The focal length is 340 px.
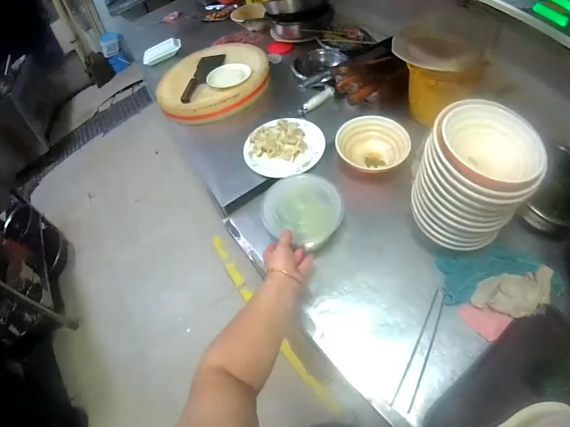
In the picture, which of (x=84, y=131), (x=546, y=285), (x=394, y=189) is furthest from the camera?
(x=84, y=131)

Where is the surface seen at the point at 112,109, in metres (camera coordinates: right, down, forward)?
(-1.562, -0.886, 2.649)

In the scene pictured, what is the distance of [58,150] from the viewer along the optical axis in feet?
8.203

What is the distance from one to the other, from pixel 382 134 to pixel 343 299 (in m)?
0.430

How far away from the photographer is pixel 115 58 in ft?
9.437

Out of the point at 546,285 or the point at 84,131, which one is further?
the point at 84,131

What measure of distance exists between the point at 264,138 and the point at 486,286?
66.6cm

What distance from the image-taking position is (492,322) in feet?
1.932

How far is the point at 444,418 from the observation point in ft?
1.652

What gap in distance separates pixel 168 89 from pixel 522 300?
1179mm

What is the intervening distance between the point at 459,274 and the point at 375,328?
219 millimetres

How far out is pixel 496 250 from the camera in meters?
0.666

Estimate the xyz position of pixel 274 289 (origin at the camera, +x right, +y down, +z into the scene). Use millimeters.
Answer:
(-18, 117, 520)

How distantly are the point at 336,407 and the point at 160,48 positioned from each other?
166.5 centimetres

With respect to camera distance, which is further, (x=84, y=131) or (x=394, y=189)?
(x=84, y=131)

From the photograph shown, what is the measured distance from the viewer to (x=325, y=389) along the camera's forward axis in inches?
48.05

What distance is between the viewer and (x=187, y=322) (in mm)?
1500

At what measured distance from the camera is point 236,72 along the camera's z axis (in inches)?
40.27

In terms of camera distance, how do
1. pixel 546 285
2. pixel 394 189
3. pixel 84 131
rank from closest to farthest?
pixel 546 285
pixel 394 189
pixel 84 131

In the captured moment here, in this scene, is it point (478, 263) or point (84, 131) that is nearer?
point (478, 263)

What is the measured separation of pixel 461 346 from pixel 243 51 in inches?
43.44

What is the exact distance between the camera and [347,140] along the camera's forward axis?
84.8cm

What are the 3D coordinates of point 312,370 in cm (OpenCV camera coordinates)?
(9.3, 62.5, 125.2)
